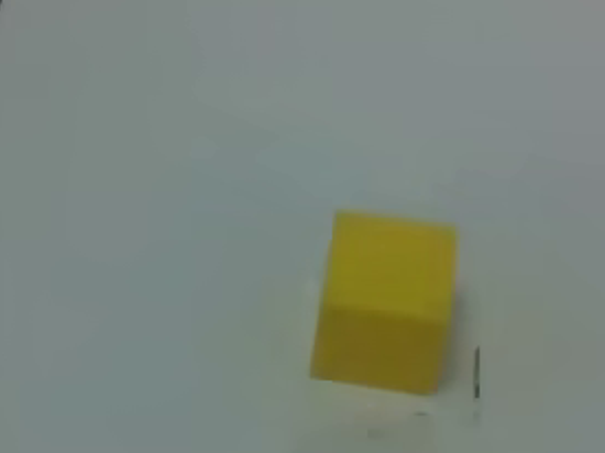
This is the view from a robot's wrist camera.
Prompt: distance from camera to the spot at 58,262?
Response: about 46.8 cm

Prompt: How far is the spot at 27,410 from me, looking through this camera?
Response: about 42.3 cm

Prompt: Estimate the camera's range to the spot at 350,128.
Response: about 52.9 cm

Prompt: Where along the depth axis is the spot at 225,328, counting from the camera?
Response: about 45.4 cm

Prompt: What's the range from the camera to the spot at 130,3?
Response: about 57.1 cm

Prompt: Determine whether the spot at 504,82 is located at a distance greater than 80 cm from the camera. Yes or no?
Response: no

